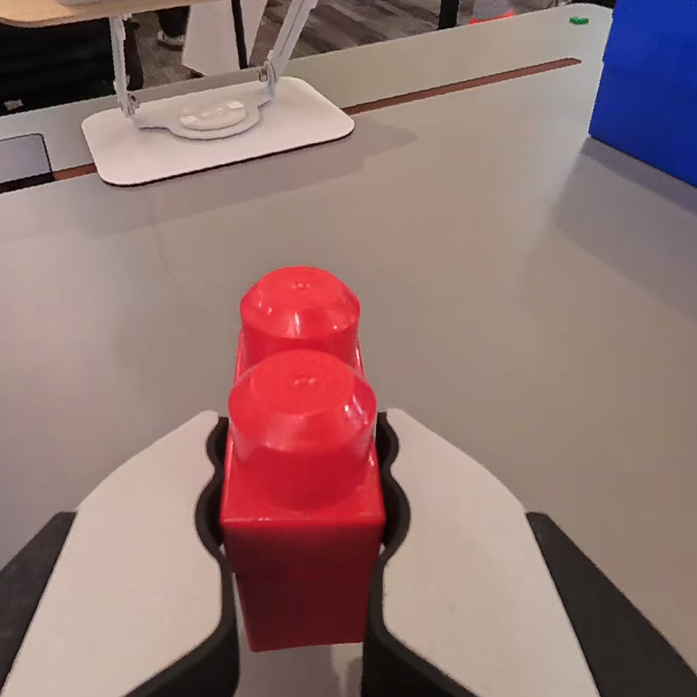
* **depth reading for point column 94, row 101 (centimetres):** 59.2
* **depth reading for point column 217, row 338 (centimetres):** 30.2
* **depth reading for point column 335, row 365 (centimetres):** 9.6
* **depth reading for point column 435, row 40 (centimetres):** 71.0
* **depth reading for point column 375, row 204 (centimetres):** 41.8
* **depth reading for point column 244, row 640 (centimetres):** 17.0
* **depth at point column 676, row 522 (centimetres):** 21.4
